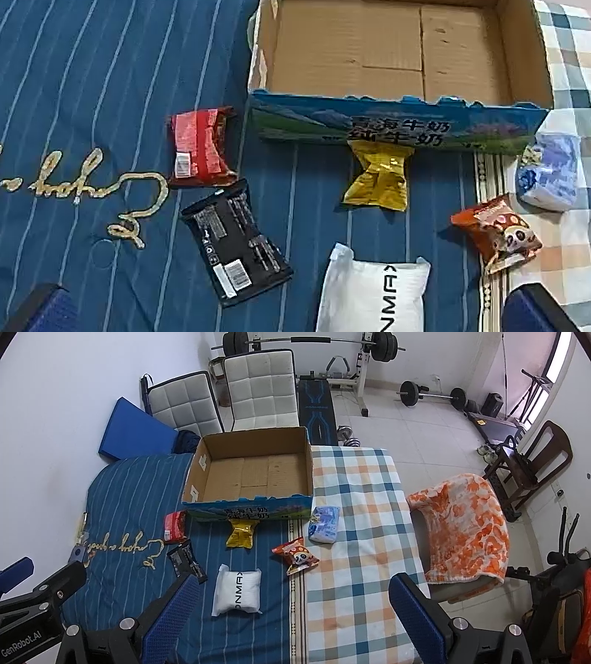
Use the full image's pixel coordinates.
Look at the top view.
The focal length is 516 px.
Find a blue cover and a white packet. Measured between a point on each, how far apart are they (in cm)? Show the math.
Blue cover: at (85, 102), depth ≈ 66.0 cm
White packet: at (374, 313), depth ≈ 47.8 cm
Offset in the image plane ≈ 42.1 cm
Depth offset = 66.0 - 47.8 = 18.2 cm
Total distance = sqrt(offset in the image plane^2 + depth offset^2) = sqrt(42.1^2 + 18.2^2) = 45.9 cm
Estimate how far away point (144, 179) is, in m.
0.611
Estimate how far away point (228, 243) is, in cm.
56.0
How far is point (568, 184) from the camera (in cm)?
54.5
